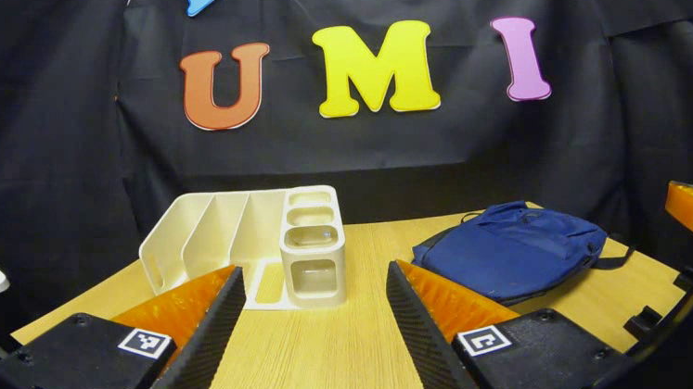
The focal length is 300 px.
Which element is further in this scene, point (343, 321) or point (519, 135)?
point (519, 135)

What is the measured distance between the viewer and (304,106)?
783 mm

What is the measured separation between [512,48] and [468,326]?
2.941 ft

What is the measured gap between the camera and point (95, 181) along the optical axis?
701 mm

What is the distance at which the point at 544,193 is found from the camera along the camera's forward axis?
794mm

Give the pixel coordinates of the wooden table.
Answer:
(316, 373)

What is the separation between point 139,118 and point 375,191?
0.81 metres

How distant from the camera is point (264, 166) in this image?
0.82 m

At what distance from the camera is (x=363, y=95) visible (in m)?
0.76

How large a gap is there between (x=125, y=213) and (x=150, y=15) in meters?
0.82

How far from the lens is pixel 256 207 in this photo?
599 millimetres

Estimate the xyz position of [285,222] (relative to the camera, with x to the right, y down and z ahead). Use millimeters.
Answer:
(-101, 56, 484)

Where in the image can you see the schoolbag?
[511, 253]

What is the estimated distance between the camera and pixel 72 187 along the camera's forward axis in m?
0.62

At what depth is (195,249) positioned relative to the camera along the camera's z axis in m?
0.45

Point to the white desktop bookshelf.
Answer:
[247, 248]

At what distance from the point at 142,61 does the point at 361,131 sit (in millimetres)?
792

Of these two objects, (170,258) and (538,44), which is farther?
(538,44)

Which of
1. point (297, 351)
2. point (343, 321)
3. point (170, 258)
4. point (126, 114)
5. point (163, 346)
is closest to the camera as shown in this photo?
point (163, 346)

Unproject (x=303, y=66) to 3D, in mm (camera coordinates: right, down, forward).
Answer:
(-117, -412, 754)
